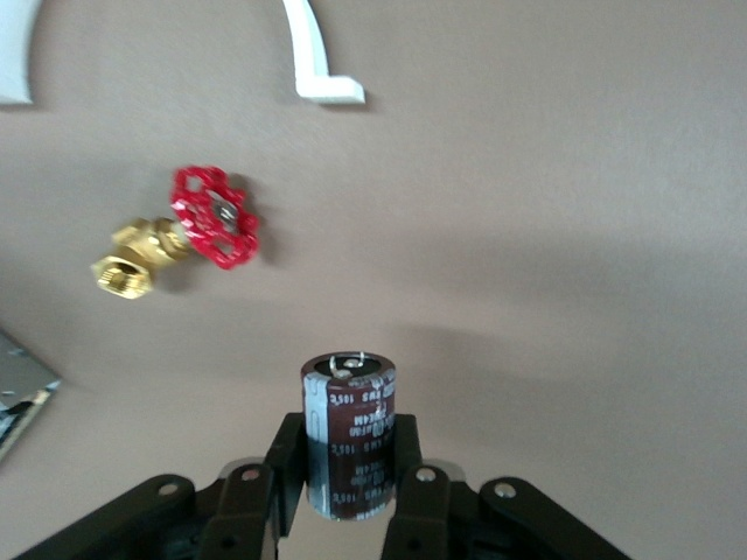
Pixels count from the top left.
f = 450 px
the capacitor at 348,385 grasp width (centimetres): 3
